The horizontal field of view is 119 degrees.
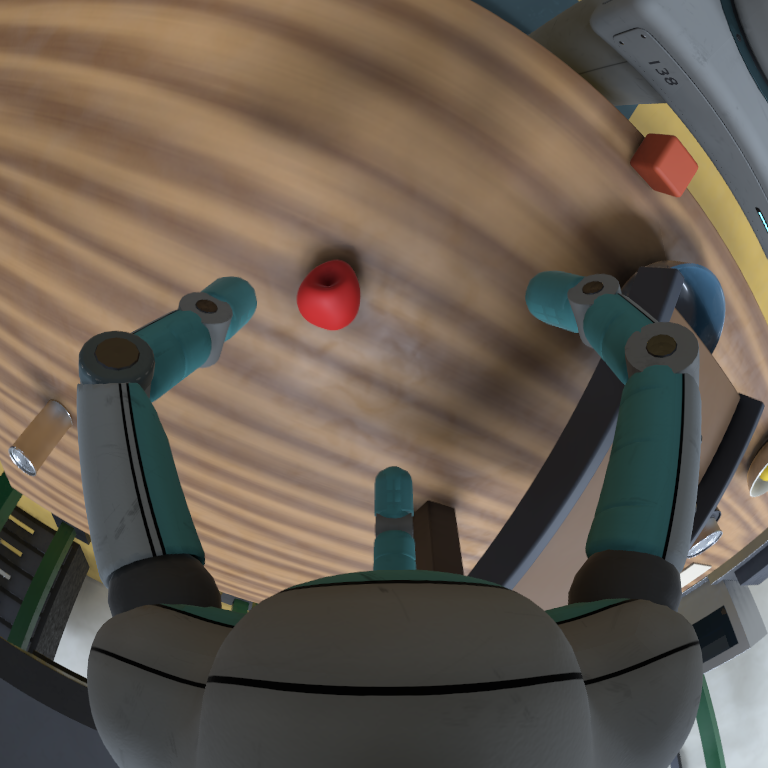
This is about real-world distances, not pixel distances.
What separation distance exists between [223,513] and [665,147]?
58.9 cm

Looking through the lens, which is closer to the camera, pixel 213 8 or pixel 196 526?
pixel 213 8

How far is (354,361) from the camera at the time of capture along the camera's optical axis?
30.3 cm

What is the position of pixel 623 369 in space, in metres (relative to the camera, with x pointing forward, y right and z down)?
(0.090, 0.068, -0.004)

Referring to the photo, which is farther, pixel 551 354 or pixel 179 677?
pixel 551 354

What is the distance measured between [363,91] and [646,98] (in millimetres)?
367

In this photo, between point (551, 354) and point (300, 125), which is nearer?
point (300, 125)

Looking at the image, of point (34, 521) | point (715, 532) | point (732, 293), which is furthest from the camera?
point (34, 521)

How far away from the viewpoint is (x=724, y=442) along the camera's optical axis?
22.1cm

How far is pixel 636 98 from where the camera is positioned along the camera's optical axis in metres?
0.282

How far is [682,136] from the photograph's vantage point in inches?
29.90

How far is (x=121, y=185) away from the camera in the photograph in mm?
208

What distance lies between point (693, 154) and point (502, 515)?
4.520 feet

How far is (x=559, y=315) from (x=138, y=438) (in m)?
0.136

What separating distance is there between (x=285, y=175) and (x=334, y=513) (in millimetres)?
364

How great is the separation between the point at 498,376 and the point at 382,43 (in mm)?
273

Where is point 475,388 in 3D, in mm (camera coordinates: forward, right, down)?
(318, 80, 4)

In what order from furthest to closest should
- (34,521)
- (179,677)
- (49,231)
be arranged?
1. (34,521)
2. (49,231)
3. (179,677)

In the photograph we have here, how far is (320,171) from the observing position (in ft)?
0.709

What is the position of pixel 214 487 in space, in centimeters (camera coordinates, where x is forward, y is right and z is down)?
(40.7, -20.6, 12.6)

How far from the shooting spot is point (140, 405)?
0.074 meters

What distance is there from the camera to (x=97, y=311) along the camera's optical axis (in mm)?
270

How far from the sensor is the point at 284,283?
0.864 ft
